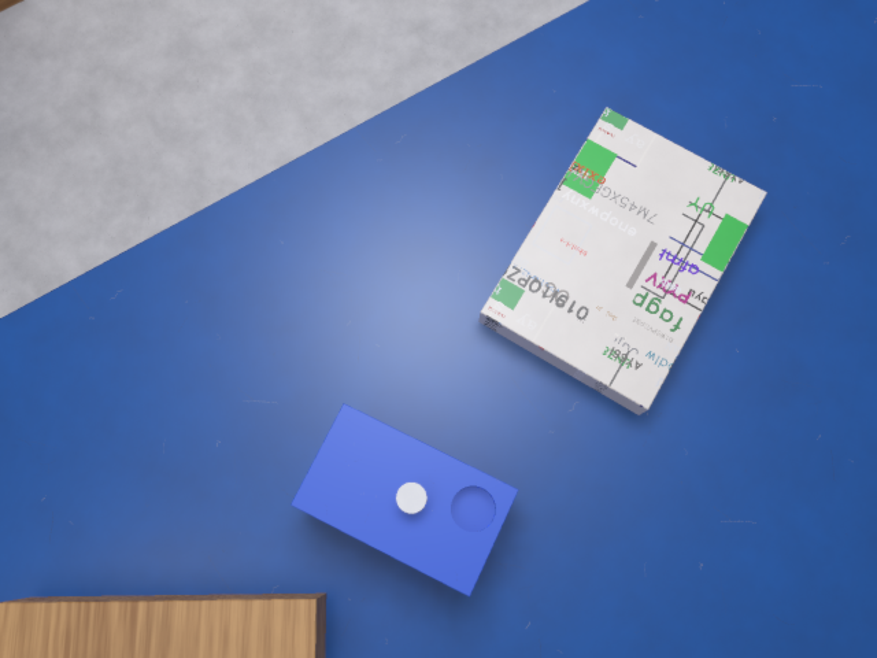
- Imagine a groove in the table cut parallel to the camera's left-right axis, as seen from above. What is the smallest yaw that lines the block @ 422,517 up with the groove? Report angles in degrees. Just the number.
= 26
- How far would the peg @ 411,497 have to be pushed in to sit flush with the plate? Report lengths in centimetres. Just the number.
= 1.4
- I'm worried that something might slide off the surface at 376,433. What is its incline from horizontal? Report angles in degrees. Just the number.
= 0
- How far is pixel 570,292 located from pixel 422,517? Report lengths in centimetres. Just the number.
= 23.1
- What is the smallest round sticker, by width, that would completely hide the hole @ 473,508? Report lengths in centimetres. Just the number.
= 3.5
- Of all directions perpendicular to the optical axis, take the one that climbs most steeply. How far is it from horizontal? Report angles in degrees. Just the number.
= 14
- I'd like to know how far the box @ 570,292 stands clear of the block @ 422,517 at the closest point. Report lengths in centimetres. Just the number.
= 11.6
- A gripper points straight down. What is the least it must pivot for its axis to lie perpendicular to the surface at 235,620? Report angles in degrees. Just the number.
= 0
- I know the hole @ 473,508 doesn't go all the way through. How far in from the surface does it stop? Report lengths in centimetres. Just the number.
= 0.8
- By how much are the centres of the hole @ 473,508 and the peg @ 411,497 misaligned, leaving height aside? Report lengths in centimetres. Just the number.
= 4.7
